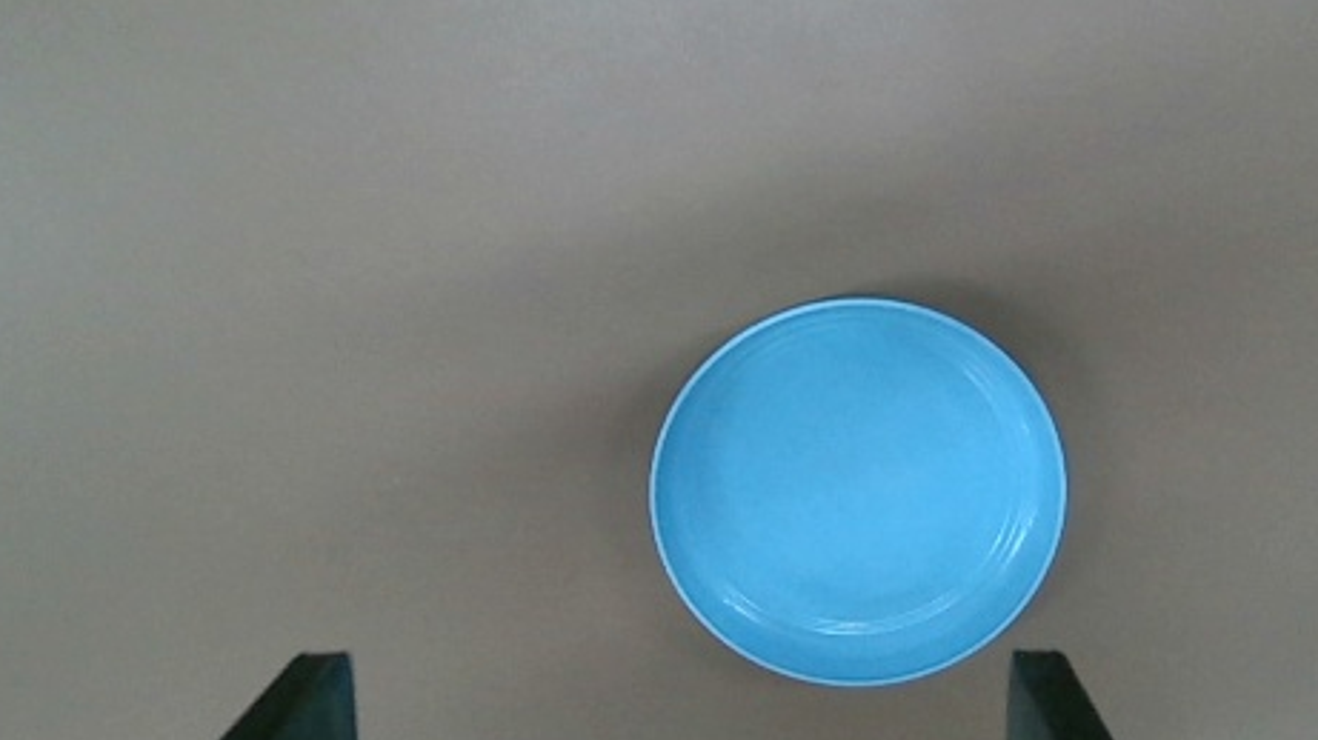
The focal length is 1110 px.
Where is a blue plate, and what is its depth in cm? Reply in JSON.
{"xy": [856, 472], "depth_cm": 54.1}
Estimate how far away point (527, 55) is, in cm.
51.1
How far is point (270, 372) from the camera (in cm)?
54.1
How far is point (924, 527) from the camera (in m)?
0.544
